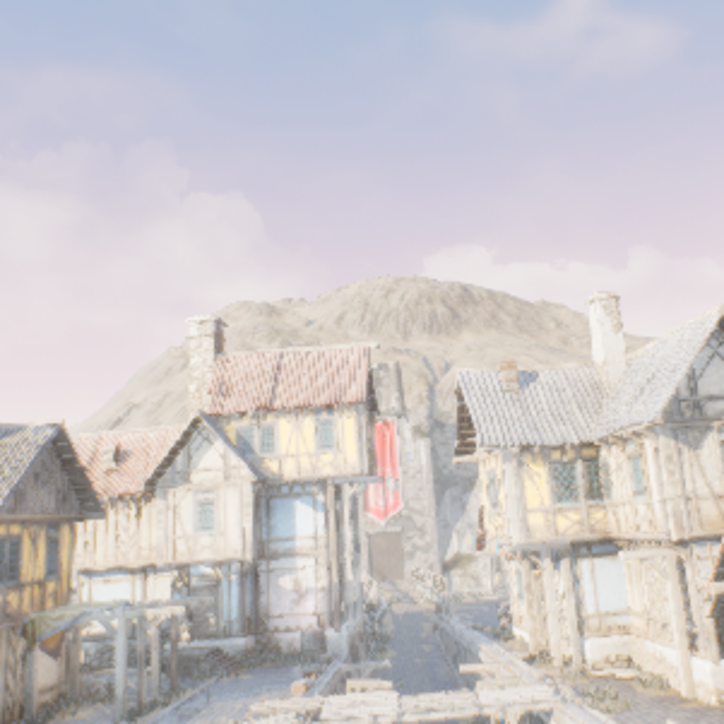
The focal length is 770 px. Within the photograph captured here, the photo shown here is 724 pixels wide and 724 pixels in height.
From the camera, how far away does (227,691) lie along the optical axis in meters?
26.1

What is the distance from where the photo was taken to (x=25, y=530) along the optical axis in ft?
81.8

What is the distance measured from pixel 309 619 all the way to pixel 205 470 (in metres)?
7.41

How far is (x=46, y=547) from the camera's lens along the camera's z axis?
2606cm

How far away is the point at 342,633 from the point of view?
103 ft

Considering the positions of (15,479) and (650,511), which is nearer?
(650,511)

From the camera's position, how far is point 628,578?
2417 centimetres

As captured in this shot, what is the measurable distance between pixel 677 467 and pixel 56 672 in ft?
67.5

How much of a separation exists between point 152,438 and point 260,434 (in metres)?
6.33

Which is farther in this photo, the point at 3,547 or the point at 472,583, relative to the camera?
the point at 472,583

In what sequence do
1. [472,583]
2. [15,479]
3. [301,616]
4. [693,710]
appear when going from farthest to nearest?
1. [472,583]
2. [301,616]
3. [15,479]
4. [693,710]

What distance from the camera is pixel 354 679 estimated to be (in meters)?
25.8

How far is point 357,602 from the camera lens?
112 feet

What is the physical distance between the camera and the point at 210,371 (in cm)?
3568

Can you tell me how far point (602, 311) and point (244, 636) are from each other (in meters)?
18.8

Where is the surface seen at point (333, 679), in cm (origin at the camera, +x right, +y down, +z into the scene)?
(-86, 1081, 2679)

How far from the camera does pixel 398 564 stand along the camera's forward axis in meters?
66.1

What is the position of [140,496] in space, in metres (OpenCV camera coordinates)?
(-9.25, 5.75, 33.81)

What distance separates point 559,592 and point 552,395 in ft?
22.4

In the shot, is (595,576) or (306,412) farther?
(306,412)

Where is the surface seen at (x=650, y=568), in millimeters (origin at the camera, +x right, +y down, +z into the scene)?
(8621, 6161, 22496)

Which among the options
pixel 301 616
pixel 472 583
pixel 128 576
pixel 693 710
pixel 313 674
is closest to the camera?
pixel 693 710

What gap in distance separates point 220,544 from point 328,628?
553cm
